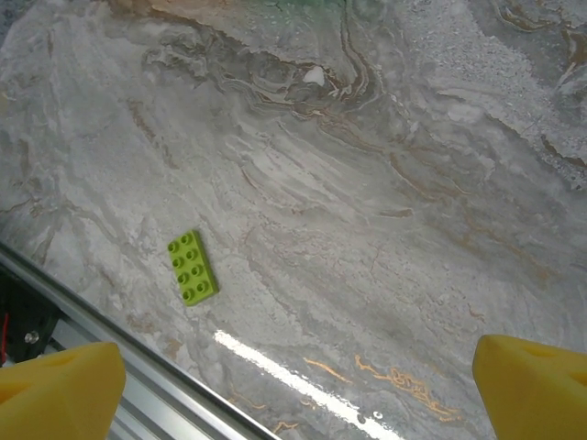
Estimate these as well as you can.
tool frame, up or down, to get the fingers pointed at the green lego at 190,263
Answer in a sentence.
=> Move down.
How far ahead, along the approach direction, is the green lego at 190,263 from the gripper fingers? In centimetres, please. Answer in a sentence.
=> That'd be 20.9 centimetres.
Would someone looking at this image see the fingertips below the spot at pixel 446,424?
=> No.
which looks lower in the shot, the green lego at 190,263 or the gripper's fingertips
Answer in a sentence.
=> The gripper's fingertips are lower in the shot.
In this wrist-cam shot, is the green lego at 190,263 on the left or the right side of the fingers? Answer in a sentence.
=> I'm going with left.
